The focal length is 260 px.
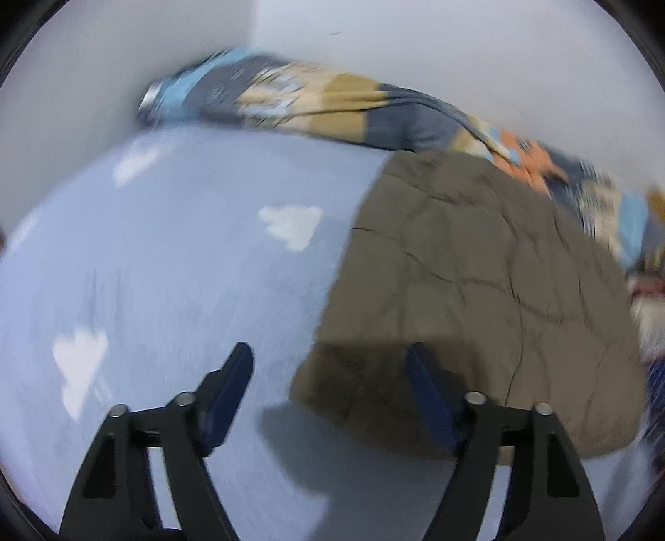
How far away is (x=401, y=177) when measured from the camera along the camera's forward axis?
23.2 cm

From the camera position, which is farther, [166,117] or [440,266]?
[166,117]

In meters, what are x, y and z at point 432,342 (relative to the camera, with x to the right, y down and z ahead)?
(0.061, 0.038, 0.139)

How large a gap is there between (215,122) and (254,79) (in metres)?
0.135

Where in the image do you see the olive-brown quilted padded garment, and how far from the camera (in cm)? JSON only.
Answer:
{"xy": [470, 271], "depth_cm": 16.7}

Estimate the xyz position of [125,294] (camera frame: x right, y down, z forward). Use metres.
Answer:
(-0.208, 0.017, 0.197)

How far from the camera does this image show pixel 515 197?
7.96 inches

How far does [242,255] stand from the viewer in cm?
24.9

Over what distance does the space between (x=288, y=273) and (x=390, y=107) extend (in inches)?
15.37

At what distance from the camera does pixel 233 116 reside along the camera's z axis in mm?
444

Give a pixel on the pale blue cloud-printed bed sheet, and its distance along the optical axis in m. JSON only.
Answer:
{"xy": [174, 258], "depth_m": 0.233}

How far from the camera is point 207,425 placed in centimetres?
6.0

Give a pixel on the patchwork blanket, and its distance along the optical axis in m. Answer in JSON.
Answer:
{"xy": [299, 100], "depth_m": 0.420}

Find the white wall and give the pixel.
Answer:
(457, 50)

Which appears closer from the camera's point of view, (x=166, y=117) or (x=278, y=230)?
(x=278, y=230)

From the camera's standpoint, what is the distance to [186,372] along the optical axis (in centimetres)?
16.8

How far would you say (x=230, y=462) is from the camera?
0.436ft

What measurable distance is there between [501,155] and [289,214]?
0.462 metres

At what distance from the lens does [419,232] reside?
0.624 feet

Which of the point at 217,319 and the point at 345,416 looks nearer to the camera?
the point at 345,416

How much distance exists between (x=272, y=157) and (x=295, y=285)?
271mm
